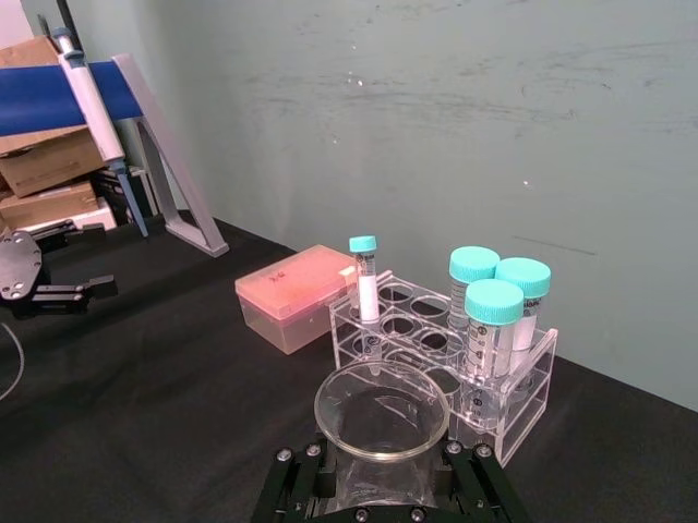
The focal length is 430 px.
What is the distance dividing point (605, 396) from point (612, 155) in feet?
1.14

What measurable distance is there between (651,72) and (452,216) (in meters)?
0.35

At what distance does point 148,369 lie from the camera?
42.0cm

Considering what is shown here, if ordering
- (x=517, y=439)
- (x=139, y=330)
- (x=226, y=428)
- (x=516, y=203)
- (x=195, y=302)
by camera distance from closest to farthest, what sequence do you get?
(x=517, y=439), (x=226, y=428), (x=139, y=330), (x=195, y=302), (x=516, y=203)

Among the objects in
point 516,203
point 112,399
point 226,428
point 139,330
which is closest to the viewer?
point 226,428

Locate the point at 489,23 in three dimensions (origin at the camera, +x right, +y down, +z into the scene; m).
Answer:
(0.193, -0.329, 0.585)

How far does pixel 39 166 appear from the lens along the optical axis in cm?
161.4

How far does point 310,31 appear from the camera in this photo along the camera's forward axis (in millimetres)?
824

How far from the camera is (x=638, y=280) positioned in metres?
0.58

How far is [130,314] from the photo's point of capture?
514 millimetres

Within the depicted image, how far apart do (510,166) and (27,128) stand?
2.067ft

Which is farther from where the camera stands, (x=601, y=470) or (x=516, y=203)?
(x=516, y=203)

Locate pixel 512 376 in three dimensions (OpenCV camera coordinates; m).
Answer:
(0.103, 0.072, 0.269)

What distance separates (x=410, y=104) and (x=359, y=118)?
0.13 metres

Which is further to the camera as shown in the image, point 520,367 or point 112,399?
point 112,399

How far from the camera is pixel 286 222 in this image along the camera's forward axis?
1.16 metres

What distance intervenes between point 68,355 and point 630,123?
0.70 m

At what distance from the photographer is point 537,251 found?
67.0cm

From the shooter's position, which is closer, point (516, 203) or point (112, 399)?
point (112, 399)

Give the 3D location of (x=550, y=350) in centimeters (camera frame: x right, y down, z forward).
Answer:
(14.6, 6.3, 30.8)

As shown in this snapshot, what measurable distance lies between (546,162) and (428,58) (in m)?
0.25

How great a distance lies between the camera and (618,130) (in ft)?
1.73

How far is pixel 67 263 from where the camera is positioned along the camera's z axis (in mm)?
666
